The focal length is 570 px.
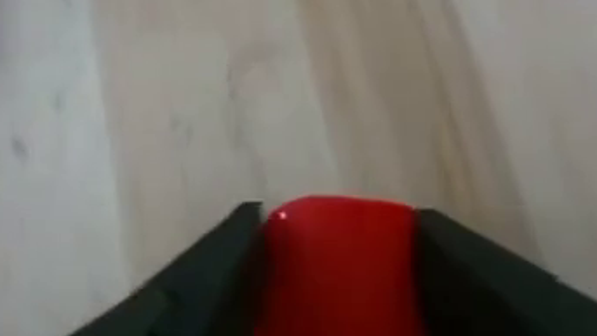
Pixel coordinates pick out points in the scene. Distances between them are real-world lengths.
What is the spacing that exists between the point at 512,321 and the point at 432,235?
2.7 centimetres

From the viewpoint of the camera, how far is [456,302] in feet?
0.281

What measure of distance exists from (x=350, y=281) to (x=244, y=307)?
0.062ft

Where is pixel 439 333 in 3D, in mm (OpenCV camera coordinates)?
(23, 27, 94)

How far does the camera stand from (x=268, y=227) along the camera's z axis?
0.096 m

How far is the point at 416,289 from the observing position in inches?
3.99

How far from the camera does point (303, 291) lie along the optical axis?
0.094m

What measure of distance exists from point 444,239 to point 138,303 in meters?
0.049

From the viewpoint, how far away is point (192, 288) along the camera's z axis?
2.88 inches

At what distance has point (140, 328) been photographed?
0.063 metres

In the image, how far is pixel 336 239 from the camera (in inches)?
3.74

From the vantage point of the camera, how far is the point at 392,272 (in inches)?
3.75

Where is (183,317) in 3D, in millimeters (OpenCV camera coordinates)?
(-13, 17, 66)
